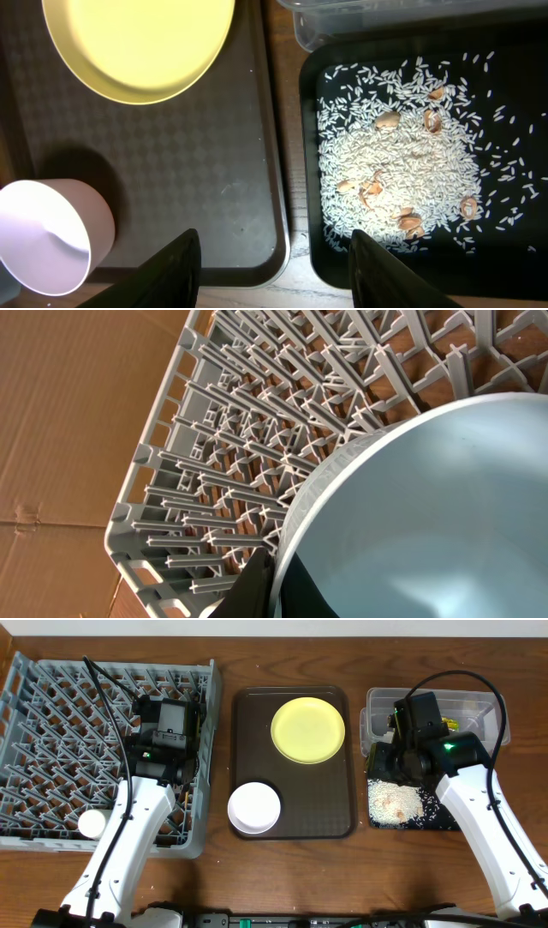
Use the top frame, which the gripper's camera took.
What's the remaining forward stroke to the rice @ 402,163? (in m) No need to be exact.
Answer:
0.13 m.
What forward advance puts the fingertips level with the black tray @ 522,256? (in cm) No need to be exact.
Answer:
10 cm.
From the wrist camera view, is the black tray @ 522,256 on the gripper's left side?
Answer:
No.
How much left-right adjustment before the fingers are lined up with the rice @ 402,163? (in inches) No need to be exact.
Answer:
4 in right.
